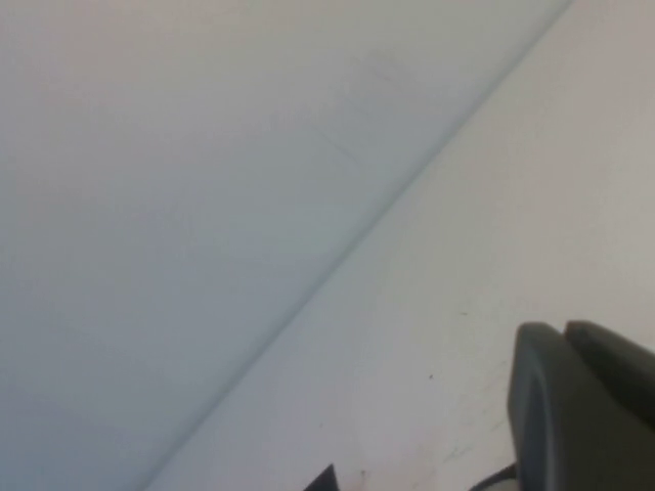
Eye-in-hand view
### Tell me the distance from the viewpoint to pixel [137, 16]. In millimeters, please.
Pixel [137, 16] sits about 641 millimeters away.

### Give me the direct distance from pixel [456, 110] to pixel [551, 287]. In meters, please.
That's roughly 0.361 meters.

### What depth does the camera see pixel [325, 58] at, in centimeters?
About 69.7 centimeters from the camera.

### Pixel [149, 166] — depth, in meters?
Close to 0.728 meters.

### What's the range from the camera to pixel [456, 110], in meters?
I'd estimate 0.760 meters.

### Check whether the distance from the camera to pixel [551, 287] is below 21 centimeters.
nope

